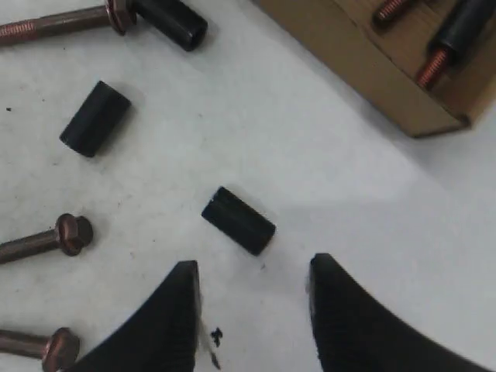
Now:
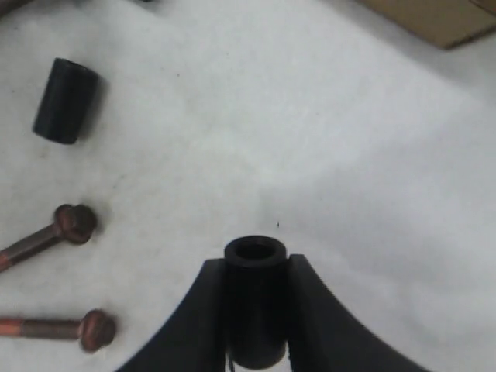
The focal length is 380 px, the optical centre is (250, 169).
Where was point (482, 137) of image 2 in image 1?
[434, 208]
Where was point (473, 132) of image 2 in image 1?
[427, 202]
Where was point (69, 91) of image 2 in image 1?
[102, 111]
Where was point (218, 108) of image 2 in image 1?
[230, 150]
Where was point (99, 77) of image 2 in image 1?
[130, 105]
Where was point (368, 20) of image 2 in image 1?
[360, 103]
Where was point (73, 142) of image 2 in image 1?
[92, 156]
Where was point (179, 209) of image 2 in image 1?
[176, 234]
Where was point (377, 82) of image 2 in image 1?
[361, 151]
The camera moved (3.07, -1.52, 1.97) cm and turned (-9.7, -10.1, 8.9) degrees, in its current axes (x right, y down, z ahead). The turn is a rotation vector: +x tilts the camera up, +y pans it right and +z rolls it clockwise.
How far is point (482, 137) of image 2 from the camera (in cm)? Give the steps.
Match in image 1: (434, 208)
Lens distortion: small
Without the rotation = (434, 208) rotated by (9.7, 10.1, -8.9) degrees = (525, 106)
Shift in x = 525 − 482 = 43 px
Pixels from centre = 525 − 250 = 275 px
Depth = (focal length × move right − pixels from centre × move ahead) / shift = (380 × 3.07 − 275 × 1.97) / 43 = (1166.6 − 541.75) / 43 = 624.85 / 43 = 14.5 cm
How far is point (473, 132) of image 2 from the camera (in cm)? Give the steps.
Match in image 1: (427, 202)
Lens distortion: small
Without the rotation = (427, 202) rotated by (9.7, 10.1, -8.9) degrees = (516, 101)
Shift in x = 516 − 473 = 43 px
Pixels from centre = 516 − 250 = 266 px
Depth = (focal length × move right − pixels from centre × move ahead) / shift = (380 × 3.07 − 266 × 1.97) / 43 = (1166.6 − 524.02) / 43 = 642.58 / 43 = 14.9 cm
